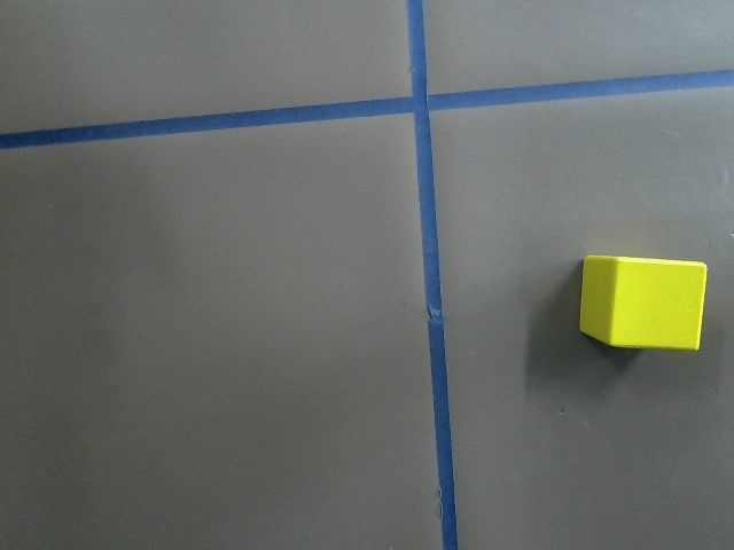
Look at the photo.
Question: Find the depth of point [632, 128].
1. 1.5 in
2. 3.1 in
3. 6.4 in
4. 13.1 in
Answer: 4.

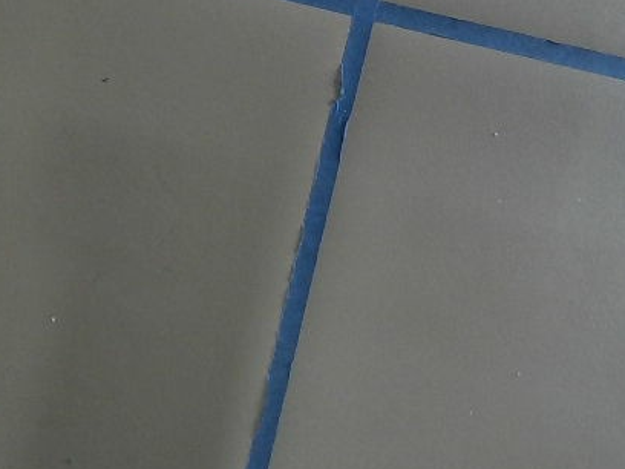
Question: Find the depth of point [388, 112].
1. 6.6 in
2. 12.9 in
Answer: 2.

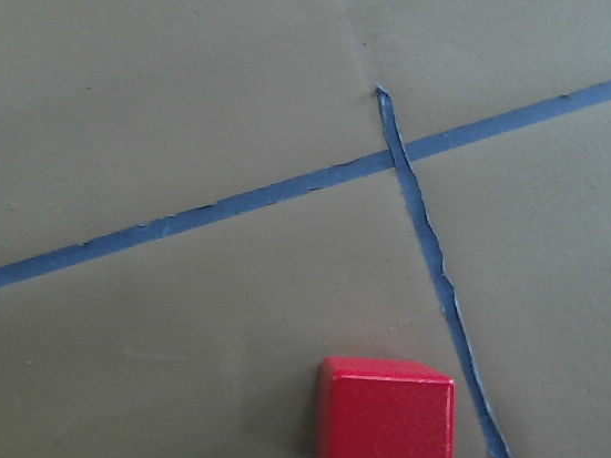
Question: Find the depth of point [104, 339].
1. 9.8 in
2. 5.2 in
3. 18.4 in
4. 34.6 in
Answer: 1.

